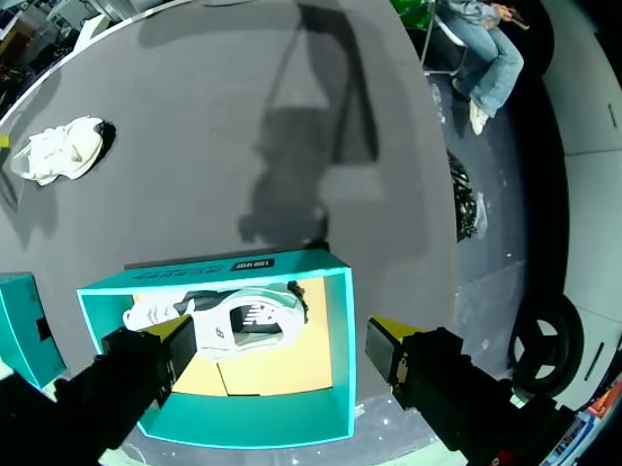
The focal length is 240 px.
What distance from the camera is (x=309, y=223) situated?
1.249ft

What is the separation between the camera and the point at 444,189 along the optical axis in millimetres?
412

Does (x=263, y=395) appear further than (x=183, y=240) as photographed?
Yes

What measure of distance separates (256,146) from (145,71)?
0.311 m

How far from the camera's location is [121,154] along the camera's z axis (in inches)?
12.69

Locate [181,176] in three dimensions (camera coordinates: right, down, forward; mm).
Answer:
(-212, -95, 346)

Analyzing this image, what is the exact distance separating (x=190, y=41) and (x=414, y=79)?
465 millimetres

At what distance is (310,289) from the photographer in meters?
0.386

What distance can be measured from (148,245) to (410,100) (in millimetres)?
561

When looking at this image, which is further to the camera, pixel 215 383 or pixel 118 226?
pixel 215 383

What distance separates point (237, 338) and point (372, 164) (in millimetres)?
348

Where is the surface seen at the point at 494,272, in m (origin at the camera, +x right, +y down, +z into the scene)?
(1.390, 0.293, 1.389)

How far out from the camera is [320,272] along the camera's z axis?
0.247 metres

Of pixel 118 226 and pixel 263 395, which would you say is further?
pixel 263 395

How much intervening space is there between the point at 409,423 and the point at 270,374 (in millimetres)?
1882

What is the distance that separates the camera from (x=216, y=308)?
27.1 cm

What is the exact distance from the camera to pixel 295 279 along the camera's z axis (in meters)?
0.243

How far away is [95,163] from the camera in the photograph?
313mm

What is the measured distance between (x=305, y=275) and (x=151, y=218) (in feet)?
0.959

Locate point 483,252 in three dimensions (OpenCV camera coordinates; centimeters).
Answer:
(122.5, 13.4, 135.4)

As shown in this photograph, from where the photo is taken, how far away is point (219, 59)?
334 mm
